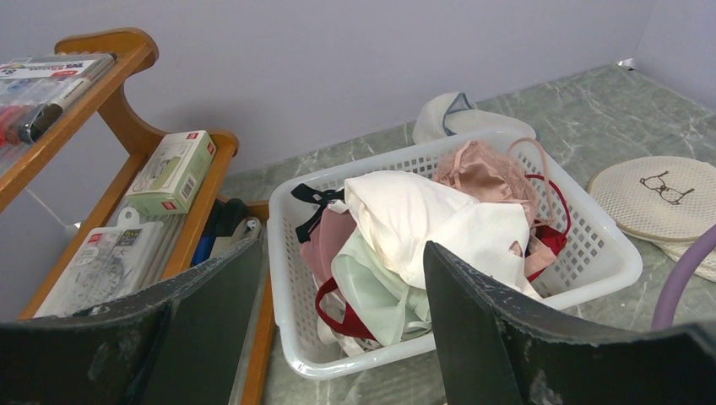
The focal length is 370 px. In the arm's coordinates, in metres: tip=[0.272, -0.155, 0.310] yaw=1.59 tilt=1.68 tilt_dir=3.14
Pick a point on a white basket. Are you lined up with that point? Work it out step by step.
White basket: at (595, 269)
Going straight down, the gripper lands: below the picture
Error right in the picture ≈ 0.225 m
Error up in the picture ≈ 0.127 m
Picture right, in the arm's axes = (cos(yaw), sin(yaw)) = (cos(1.59), sin(1.59)) = (-0.019, 1.000)
Picture up, in the arm's axes = (-sin(yaw), cos(yaw)) = (-1.000, -0.019)
Move = error right * picture right + error up * picture up = 0.225 * (-0.019, 1.000) + 0.127 * (-1.000, -0.019) = (-0.131, 0.223) m
Goal = tip + move = (0.272, -0.155) + (-0.131, 0.223) = (0.141, 0.068) m
Length of the move = sqrt((-0.131)^2 + 0.223^2) = 0.259 m
Lined up (within 0.02 m)? 0.259 >= 0.02, so no
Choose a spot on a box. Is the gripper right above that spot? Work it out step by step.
Box: at (160, 194)
Going straight down, the gripper lands: below the picture
Error right in the picture ≈ -0.218 m
Error up in the picture ≈ 0.184 m
Picture right, in the arm's axes = (cos(yaw), sin(yaw)) = (cos(1.59), sin(1.59)) = (-0.019, 1.000)
Picture up, in the arm's axes = (-sin(yaw), cos(yaw)) = (-1.000, -0.019)
Move = error right * picture right + error up * picture up = -0.218 * (-0.019, 1.000) + 0.184 * (-1.000, -0.019) = (-0.180, -0.221) m
Goal = tip + move = (0.272, -0.155) + (-0.180, -0.221) = (0.092, -0.376) m
Length of the move = sqrt((-0.180)^2 + (-0.221)^2) = 0.285 m
Lined up (within 0.02 m)? 0.285 >= 0.02, so no
